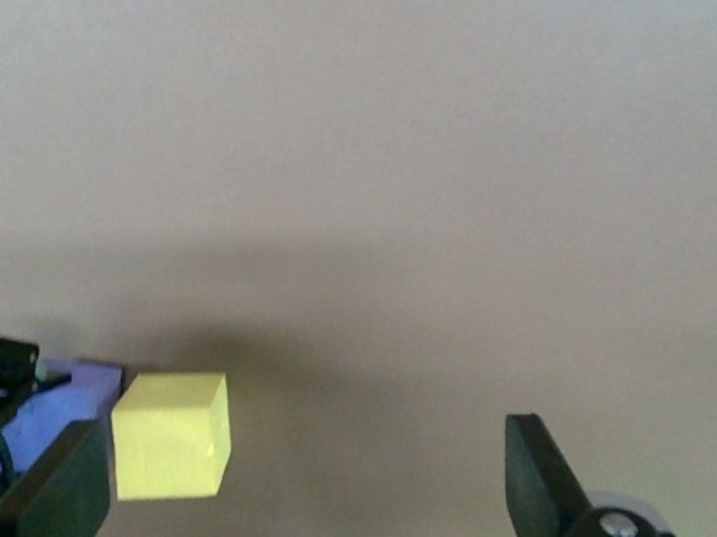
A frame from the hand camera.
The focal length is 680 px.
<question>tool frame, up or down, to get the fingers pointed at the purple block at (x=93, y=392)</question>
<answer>down</answer>
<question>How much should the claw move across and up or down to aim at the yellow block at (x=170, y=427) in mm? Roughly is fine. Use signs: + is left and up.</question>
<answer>+95, -115</answer>
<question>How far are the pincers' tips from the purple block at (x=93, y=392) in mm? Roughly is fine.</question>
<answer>312</answer>
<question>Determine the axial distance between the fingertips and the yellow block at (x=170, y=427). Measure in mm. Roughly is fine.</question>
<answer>225</answer>
